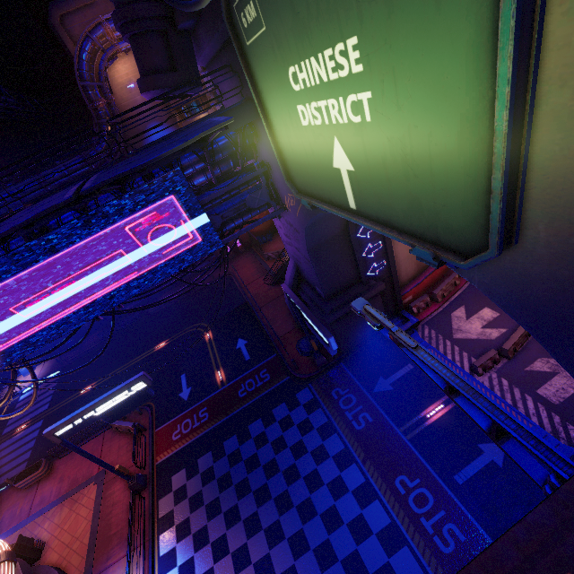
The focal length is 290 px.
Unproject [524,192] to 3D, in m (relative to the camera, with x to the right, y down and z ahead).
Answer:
(3.33, -1.33, 4.03)

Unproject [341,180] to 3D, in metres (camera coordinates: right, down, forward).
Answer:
(1.33, -2.60, 7.03)

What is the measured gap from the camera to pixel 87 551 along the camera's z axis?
52.8 feet

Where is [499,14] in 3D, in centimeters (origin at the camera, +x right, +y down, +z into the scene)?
(202, -259, 273)

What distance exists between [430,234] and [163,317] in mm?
33141

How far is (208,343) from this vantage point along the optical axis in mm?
26547

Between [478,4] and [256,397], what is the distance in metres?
20.6

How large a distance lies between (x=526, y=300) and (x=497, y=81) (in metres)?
3.65

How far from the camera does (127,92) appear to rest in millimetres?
34406

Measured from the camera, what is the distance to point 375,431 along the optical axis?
1555 centimetres

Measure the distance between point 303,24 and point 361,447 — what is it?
55.8 feet

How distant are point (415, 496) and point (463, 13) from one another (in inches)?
639

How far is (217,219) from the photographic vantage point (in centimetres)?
1372

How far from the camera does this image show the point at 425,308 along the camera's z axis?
66.5ft

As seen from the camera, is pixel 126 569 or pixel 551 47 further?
pixel 126 569

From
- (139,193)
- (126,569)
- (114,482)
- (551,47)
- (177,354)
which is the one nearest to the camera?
(551,47)

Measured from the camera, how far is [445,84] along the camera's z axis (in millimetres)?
3541

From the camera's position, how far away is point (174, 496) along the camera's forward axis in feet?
55.4

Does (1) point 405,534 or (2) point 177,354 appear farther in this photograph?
(2) point 177,354

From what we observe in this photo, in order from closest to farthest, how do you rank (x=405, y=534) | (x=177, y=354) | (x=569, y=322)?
1. (x=569, y=322)
2. (x=405, y=534)
3. (x=177, y=354)

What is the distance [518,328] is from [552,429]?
17.3 feet

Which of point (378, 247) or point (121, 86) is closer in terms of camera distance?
point (378, 247)

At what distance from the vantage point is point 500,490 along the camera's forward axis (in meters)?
12.0
